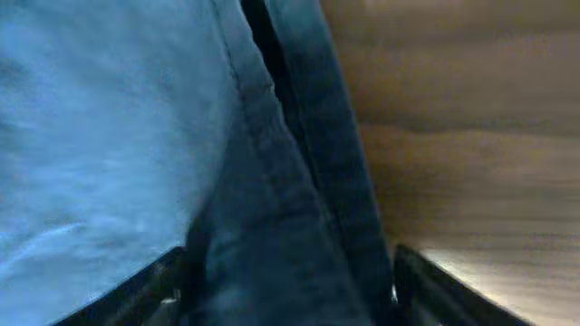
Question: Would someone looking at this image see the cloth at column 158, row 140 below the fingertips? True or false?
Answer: False.

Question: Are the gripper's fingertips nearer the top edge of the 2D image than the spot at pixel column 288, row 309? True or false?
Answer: True.

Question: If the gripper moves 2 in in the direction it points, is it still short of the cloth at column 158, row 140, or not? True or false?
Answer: False

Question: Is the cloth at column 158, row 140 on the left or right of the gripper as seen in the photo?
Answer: I'm going with left.

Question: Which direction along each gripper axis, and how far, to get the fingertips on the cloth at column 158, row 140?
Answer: Move the gripper 2.0 in left, 1.2 in up and 1.3 in forward.

